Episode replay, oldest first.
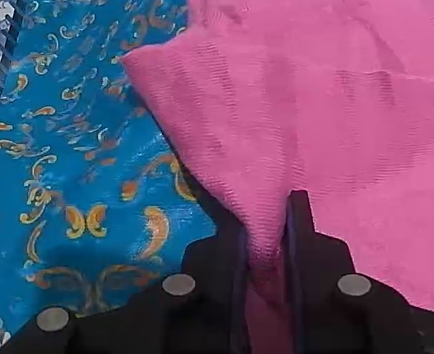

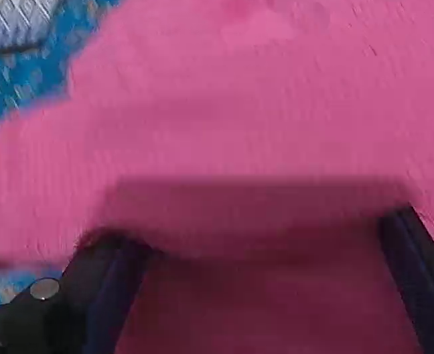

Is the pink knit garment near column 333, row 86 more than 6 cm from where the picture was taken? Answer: yes
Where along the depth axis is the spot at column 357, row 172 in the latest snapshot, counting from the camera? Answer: around 10.6 cm
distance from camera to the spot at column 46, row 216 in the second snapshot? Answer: around 11.3 cm
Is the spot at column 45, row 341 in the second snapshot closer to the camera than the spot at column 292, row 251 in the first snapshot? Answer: yes
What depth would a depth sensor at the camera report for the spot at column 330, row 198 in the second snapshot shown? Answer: around 10.7 cm
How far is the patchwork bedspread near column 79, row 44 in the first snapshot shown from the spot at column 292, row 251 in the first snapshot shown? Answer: around 21.5 cm
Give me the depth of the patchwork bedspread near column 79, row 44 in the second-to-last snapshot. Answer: around 25.0 cm
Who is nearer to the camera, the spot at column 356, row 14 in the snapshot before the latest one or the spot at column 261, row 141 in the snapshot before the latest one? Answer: the spot at column 261, row 141 in the snapshot before the latest one
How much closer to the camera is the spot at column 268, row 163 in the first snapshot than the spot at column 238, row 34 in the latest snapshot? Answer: 2.1 cm
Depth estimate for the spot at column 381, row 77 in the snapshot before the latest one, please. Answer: around 12.5 cm
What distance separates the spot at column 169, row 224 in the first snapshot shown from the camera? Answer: around 12.7 cm
